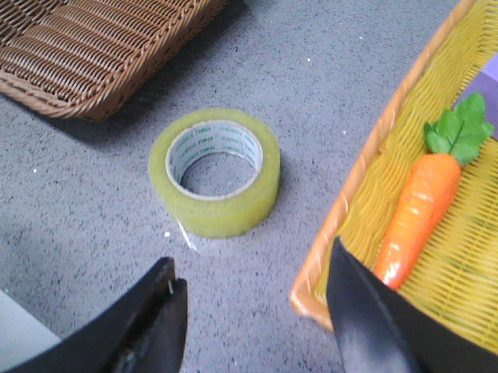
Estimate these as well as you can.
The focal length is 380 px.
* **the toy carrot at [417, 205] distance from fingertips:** 8.9 inches.
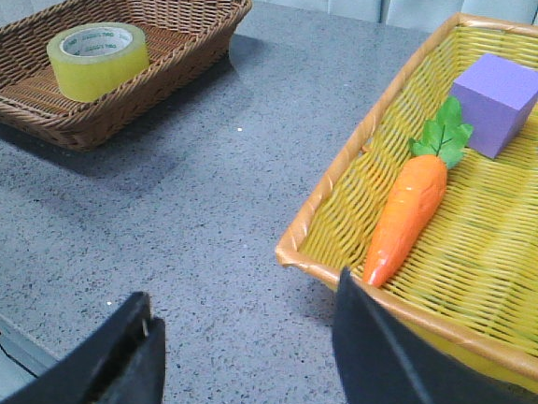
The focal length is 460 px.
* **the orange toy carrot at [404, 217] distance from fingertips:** 10.2 inches.
